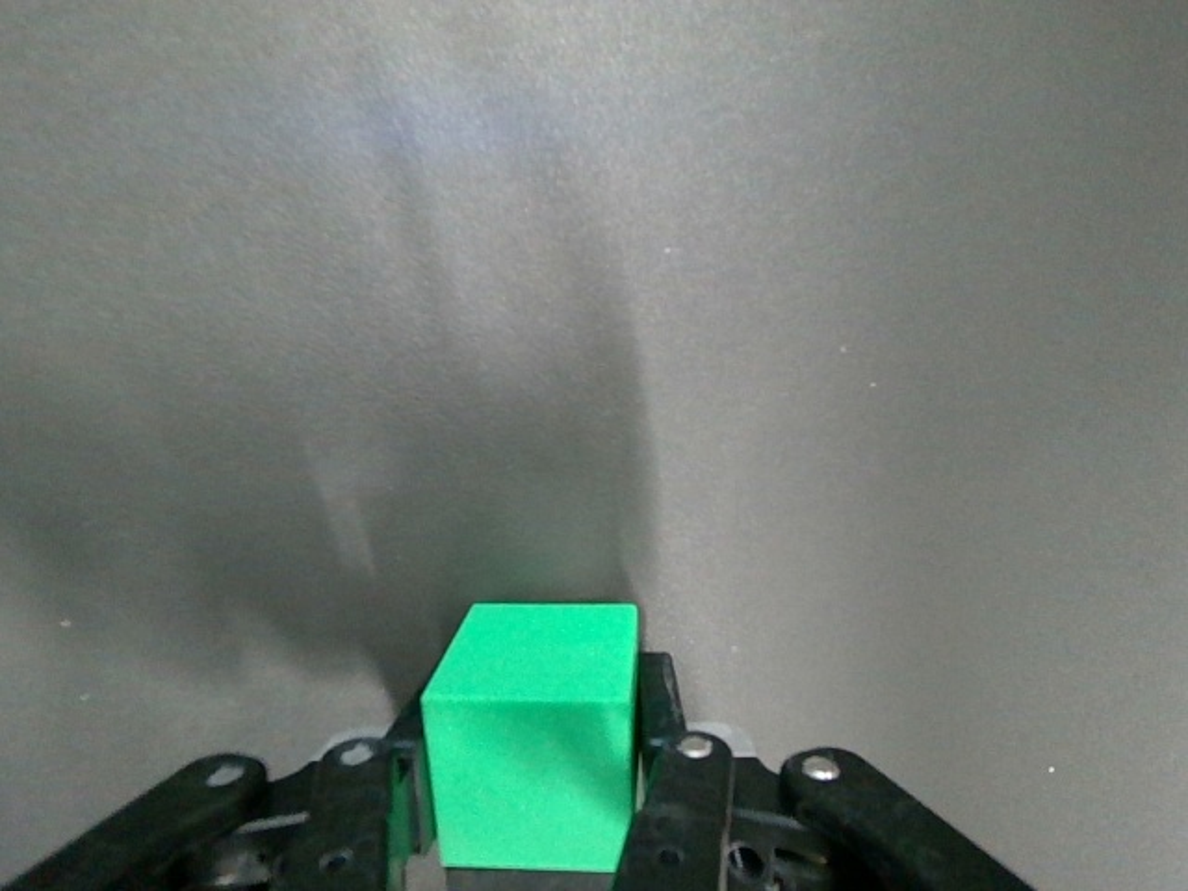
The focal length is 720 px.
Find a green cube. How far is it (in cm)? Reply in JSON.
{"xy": [529, 736], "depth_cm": 12.3}
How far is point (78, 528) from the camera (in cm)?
13.5
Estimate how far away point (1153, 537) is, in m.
0.191
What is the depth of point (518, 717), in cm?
12.3
